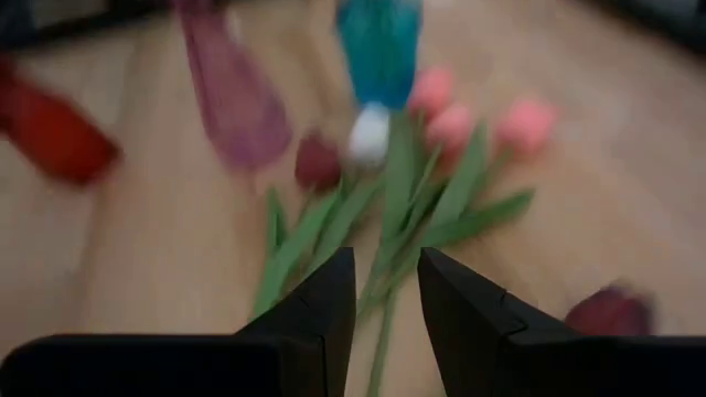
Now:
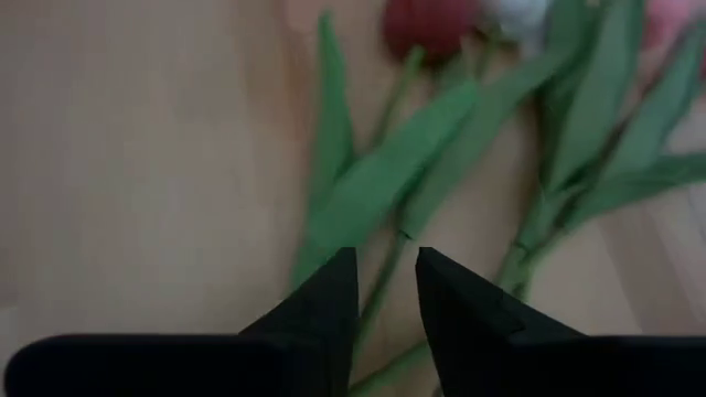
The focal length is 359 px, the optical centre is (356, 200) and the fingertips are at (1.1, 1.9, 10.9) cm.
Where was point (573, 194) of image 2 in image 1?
[403, 240]
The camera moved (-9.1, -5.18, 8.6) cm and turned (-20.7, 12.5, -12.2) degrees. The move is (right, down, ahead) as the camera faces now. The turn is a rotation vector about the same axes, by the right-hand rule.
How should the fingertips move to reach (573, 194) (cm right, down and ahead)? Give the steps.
In image 1: (403, 240)
Lens distortion: small
Corrected for the turn = (403, 240) rotated by (20.7, -12.5, 12.2) degrees = (329, 110)
Parallax in x = 329 - 573 = -244 px
Pixels from centre = 329 - 356 = -27 px
Depth = (focal length * move right - pixels from centre * move ahead) / parallax = (359 * (-9.1) - (-27) * 8.6) / (-244) = (-3266.9 - (-232.2)) / (-244) = -3034.7 / (-244) = 12.4 cm
Right of the camera = (x - centre x) * depth / focal length = (573 - 356) * 12.4 / 359 = 7.5 cm
Down from the camera = (y - centre y) * depth / focal length = (194 - 200) * 12.4 / 359 = -0.2 cm
Offset = (right, down, depth) - fingertips = (7.5, -0.2, 12.4) - (1.1, 1.9, 10.9) = (6.4, -2.1, 1.5) cm
Between the fingers? no
